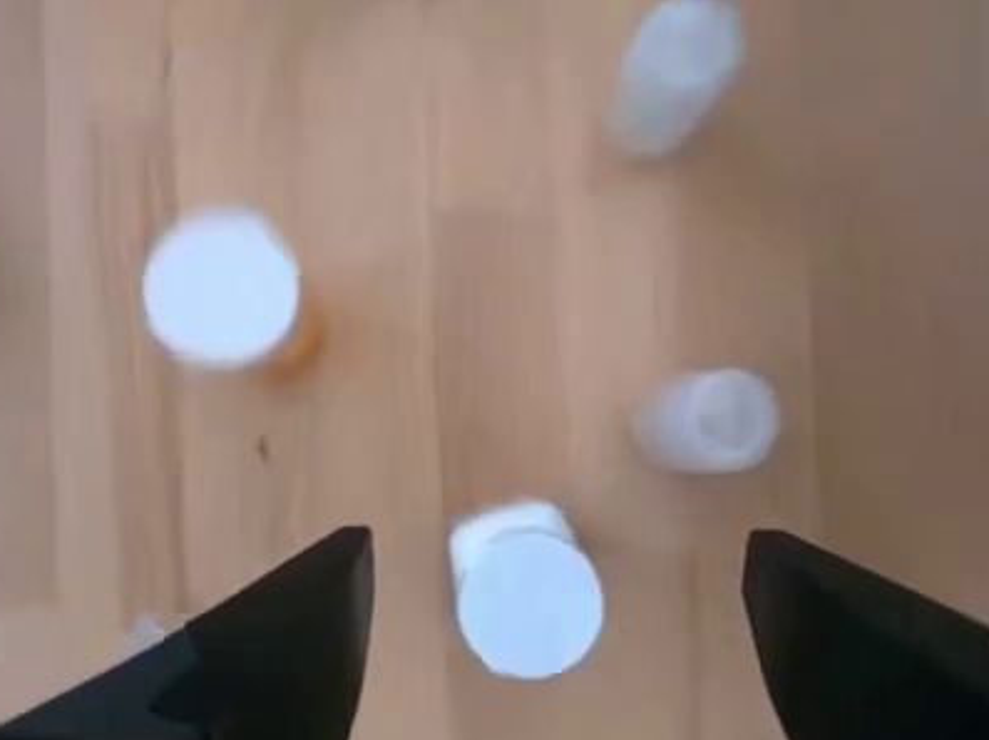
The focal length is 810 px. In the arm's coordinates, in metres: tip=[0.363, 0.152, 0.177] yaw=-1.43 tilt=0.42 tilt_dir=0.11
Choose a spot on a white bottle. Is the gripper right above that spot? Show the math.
White bottle: pixel (684, 60)
Spot straight below the gripper: (514, 539)
Offset right in the picture ≈ 0.052 m
Offset up in the picture ≈ 0.143 m
Picture right, in the arm's axes = (cos(yaw), sin(yaw)) = (cos(-1.43), sin(-1.43)) = (0.140, -0.990)
Picture up, in the arm's axes = (-sin(yaw), cos(yaw)) = (0.990, 0.140)
Move = offset right × picture right + offset up × picture up = 0.052 × (0.140, -0.990) + 0.143 × (0.990, 0.140) = (0.149, -0.031) m
New position = tip + move = (0.363, 0.152) + (0.149, -0.031) = (0.512, 0.121) m
Length of the move = √(0.149² + (-0.031)²) = 0.152 m
Lined up (within 0.02 m)? 0.152 ≥ 0.02, so no
